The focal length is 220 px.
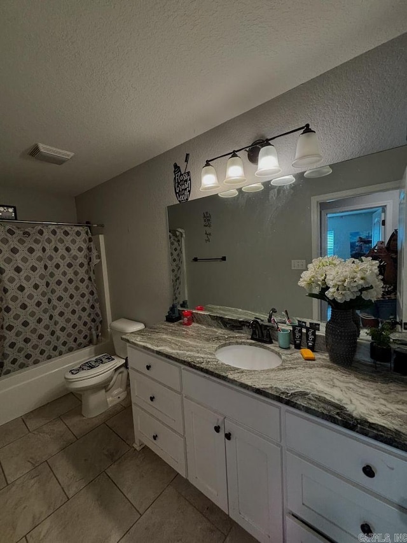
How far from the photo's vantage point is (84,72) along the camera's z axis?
40.6 inches

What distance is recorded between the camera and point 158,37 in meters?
0.88

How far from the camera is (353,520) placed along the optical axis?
72 cm

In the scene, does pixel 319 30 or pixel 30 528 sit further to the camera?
pixel 30 528

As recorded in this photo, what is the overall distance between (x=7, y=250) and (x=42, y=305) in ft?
2.04

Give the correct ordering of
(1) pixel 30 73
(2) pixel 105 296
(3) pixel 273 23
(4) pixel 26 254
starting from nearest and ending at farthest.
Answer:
(3) pixel 273 23
(1) pixel 30 73
(4) pixel 26 254
(2) pixel 105 296

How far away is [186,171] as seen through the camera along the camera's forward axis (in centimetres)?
173

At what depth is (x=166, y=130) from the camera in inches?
60.7

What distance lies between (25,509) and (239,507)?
1205mm

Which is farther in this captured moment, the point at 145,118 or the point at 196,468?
the point at 145,118

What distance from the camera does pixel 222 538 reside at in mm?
1070

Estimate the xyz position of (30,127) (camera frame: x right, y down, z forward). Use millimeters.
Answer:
(-1101, -913, 1404)

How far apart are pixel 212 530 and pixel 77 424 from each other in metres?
1.33

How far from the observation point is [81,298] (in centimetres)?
261

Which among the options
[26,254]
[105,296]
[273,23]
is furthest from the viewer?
[105,296]

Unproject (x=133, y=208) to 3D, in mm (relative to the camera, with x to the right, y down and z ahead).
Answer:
(-689, -622, 2186)

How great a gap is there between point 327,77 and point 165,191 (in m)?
1.27

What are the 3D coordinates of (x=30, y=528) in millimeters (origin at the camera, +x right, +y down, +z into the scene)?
(-897, 1327, 1145)

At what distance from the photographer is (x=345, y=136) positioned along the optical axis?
3.52 ft

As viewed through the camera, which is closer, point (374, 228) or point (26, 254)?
point (374, 228)

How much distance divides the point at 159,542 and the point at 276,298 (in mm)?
1346

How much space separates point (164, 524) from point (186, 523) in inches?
4.5

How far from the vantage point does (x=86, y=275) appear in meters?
2.64
